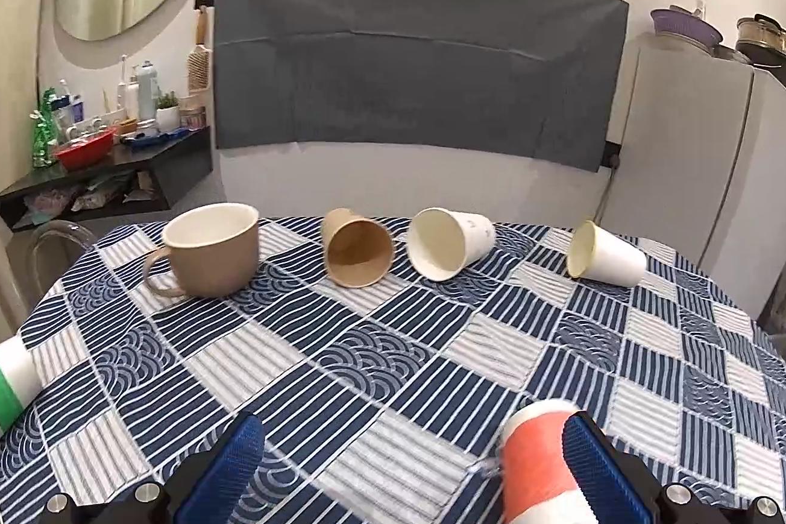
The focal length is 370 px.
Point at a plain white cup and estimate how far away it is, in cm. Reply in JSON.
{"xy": [443, 240], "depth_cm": 37.4}
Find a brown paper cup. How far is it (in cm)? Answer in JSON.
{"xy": [357, 245], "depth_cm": 37.5}
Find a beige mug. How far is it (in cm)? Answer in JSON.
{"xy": [209, 245], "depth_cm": 27.8}
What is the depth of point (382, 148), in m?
0.927
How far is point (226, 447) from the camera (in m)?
0.085
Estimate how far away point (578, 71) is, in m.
0.834
